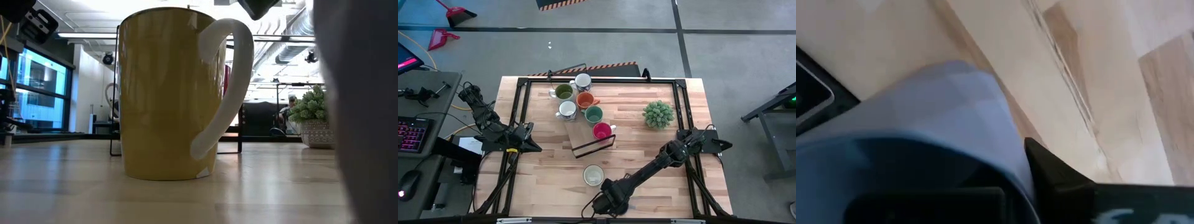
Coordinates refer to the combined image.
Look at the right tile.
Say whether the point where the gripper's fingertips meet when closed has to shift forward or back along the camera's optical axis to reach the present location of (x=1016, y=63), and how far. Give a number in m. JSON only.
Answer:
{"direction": "forward", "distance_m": 0.026}

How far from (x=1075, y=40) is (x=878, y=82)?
13.4cm

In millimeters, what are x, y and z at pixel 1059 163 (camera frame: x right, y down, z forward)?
(23, 19, 75)

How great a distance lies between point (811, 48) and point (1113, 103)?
0.210 metres

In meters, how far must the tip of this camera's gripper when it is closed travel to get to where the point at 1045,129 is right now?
0.062

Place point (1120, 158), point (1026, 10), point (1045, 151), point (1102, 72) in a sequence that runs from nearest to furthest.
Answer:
point (1045, 151) → point (1026, 10) → point (1102, 72) → point (1120, 158)

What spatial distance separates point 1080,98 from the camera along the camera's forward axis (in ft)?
0.498

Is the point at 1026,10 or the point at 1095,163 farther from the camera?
the point at 1095,163

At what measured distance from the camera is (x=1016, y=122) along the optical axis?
0.521ft

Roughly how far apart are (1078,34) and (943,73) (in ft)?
0.293

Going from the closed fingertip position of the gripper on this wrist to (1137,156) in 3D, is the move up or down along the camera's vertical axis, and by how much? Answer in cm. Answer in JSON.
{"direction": "down", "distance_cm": 2.2}

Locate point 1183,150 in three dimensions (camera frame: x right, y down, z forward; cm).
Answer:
(17.3, 3.5, 18.5)

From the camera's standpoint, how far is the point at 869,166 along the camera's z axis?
10.2 cm

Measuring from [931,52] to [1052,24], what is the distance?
78mm

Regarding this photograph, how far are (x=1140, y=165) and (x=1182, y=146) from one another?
0.039 metres

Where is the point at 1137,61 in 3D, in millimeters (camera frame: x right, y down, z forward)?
(99, -36, 140)

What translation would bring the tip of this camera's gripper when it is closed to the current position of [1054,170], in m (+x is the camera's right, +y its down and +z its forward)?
(0.009, 0.001, -0.040)

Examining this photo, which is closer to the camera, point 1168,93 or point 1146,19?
point 1146,19

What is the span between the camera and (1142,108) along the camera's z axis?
0.160m

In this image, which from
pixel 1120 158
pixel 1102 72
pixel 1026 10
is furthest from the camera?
pixel 1120 158

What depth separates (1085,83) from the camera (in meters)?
0.146

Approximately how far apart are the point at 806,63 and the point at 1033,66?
14.3 centimetres

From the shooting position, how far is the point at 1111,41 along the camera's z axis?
132 mm

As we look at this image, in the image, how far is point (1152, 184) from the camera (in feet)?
0.700

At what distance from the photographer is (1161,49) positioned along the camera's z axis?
0.448 feet

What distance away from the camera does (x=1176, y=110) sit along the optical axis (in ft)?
0.533
